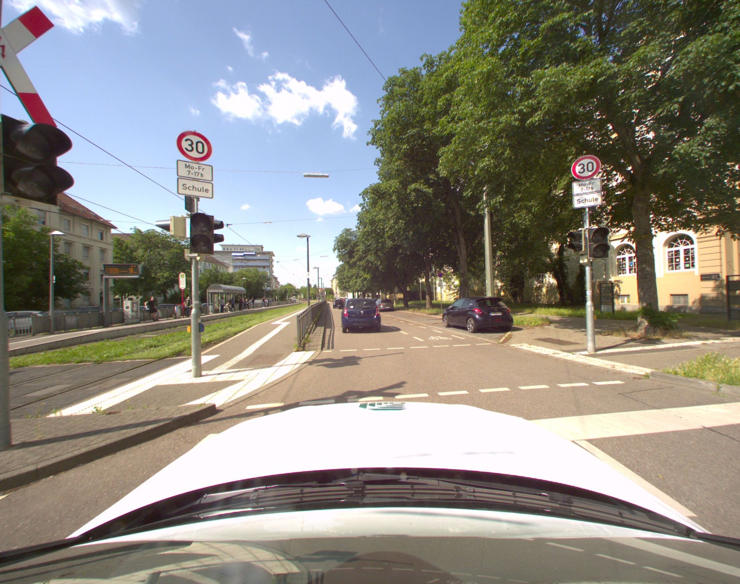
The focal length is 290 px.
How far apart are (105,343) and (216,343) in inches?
166

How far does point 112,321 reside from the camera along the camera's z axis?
55.2ft

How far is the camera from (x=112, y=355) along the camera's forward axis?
8.50 m

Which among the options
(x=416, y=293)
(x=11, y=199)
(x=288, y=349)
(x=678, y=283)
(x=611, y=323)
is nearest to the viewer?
(x=11, y=199)

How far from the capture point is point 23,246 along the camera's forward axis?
23.2 metres

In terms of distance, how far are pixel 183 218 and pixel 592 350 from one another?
383 inches

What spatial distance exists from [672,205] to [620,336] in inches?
225

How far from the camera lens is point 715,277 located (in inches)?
594

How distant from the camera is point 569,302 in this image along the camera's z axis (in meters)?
27.0

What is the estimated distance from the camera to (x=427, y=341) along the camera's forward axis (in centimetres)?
929

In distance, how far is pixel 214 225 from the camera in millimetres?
5644

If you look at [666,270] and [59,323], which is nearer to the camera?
[59,323]

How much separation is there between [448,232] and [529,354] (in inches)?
804

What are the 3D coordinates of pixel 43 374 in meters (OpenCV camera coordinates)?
(-7.19, 1.79, 6.52)

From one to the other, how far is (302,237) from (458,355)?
1068 centimetres

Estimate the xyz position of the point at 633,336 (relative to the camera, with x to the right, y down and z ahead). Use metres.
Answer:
(8.08, 1.34, 8.49)

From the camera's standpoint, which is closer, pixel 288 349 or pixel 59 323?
pixel 288 349

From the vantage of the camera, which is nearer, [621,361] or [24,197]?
[24,197]

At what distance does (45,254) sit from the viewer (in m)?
24.7

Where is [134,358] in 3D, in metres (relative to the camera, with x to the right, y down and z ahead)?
(-6.37, 1.77, 7.95)

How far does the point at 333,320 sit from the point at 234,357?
12.6 m

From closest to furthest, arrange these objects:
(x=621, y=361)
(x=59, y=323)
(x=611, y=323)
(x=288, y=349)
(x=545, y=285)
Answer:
(x=621, y=361)
(x=288, y=349)
(x=611, y=323)
(x=59, y=323)
(x=545, y=285)

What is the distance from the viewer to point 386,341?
9446 mm
